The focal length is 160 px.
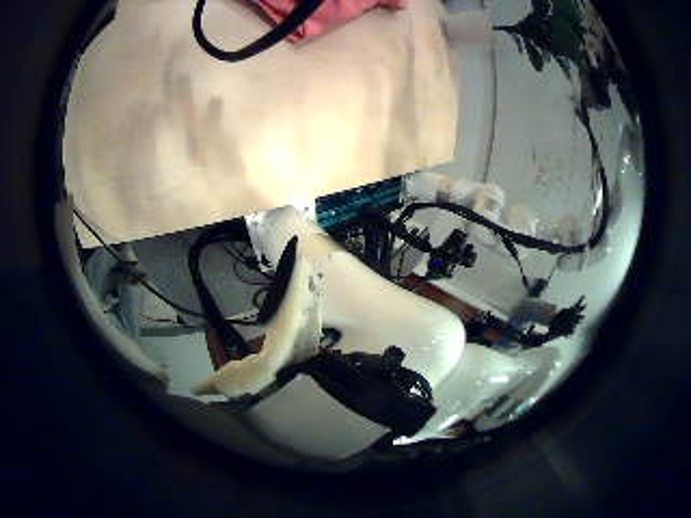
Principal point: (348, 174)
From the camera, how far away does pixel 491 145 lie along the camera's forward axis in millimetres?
891

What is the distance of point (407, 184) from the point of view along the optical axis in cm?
53.6

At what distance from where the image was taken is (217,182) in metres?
0.176

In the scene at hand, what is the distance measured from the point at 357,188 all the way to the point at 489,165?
1.102m

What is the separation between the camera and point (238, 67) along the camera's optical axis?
0.518 feet

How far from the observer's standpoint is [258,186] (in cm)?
21.5

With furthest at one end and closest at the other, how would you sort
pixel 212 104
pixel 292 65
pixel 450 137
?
pixel 450 137 → pixel 292 65 → pixel 212 104

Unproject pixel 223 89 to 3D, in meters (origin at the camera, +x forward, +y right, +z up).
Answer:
(0.155, -0.154, 0.105)

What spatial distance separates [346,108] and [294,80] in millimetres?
104

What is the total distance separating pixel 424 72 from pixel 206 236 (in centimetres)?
67.2

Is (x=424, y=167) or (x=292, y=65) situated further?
(x=424, y=167)

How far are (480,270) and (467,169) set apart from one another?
0.893 metres

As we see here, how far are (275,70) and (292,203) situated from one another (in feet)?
0.719

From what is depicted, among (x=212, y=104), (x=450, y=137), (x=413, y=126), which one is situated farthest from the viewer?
(x=450, y=137)

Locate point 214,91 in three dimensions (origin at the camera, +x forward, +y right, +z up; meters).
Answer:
(0.148, -0.162, 0.102)

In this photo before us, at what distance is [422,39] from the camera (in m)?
0.381

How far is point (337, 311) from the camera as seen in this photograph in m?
0.109

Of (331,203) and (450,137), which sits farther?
(450,137)

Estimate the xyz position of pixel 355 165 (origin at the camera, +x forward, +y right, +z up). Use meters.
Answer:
(0.326, 0.014, 0.020)

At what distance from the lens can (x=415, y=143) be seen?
46.1 centimetres

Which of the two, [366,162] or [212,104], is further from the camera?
[366,162]

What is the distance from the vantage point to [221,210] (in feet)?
0.610

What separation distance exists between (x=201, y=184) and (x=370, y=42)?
15.05 inches
